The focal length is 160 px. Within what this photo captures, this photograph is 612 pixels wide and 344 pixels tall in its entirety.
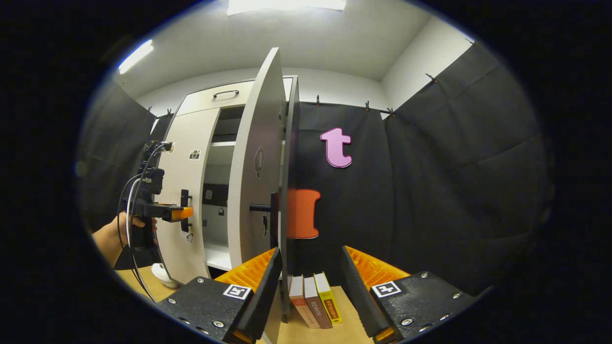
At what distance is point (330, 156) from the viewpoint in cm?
79.9

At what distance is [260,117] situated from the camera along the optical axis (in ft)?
0.600

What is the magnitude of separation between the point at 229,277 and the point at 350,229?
70.4 centimetres

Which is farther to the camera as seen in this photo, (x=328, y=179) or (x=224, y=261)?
(x=328, y=179)

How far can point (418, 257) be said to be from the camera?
0.487m

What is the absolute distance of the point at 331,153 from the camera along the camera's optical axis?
80.4 cm

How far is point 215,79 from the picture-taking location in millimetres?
1618

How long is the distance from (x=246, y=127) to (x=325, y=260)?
2.415 feet

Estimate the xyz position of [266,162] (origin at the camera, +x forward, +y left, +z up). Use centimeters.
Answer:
(23.0, 5.9, 1.6)

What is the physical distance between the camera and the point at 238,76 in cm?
166.5

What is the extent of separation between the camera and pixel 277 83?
253 millimetres

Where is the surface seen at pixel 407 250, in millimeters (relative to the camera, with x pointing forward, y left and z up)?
(567, -495, -436)

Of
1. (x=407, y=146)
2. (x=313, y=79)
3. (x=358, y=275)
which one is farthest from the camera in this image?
(x=313, y=79)

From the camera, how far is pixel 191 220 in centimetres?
27.7

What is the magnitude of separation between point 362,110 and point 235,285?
3.648ft

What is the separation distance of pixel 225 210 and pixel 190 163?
355mm

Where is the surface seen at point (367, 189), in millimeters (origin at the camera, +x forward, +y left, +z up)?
(751, -311, -100)

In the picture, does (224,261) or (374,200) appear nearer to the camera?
(224,261)

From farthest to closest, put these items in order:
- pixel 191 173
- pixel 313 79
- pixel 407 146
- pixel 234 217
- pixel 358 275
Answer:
pixel 313 79
pixel 407 146
pixel 191 173
pixel 234 217
pixel 358 275

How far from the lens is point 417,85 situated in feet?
3.928

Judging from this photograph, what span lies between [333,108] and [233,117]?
65.7cm

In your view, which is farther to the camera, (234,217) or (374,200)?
(374,200)

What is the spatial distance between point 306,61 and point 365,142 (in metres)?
1.829
